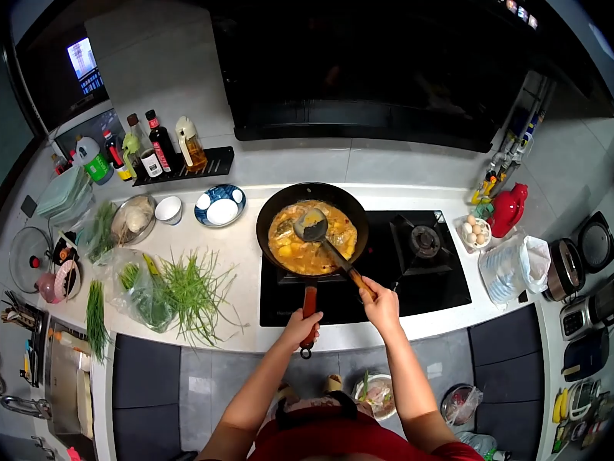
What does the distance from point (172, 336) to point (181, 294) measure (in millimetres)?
151

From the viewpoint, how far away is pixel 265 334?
25.84 inches

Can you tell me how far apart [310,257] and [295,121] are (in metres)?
0.393

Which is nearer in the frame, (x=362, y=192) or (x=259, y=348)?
(x=259, y=348)

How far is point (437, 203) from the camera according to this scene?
3.182 feet

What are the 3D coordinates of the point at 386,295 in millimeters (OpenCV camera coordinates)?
(155, 125, 430)

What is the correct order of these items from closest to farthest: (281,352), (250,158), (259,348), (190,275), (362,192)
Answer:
(281,352) < (259,348) < (190,275) < (250,158) < (362,192)

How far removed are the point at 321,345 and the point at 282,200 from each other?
0.471m

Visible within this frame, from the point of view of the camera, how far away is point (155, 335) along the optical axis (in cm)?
61.9

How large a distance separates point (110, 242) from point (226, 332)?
0.634 m

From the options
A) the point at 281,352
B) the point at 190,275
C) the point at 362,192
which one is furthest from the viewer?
the point at 362,192

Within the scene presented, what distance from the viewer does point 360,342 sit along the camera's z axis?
647 mm

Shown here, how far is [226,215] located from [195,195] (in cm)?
15.7

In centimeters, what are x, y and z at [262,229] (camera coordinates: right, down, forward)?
(-13.3, -0.3, 69.4)

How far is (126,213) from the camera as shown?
83.7 cm

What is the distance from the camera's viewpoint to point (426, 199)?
966mm

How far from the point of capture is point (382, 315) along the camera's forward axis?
1.364 ft

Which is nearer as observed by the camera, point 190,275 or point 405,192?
point 190,275

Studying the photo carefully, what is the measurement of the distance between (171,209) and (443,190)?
118.7cm

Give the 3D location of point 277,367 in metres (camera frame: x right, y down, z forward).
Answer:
(-0.054, 0.263, 0.399)

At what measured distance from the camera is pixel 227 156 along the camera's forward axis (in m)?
0.750

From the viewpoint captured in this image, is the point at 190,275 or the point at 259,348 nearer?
the point at 259,348

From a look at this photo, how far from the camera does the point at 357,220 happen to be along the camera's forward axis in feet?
2.385
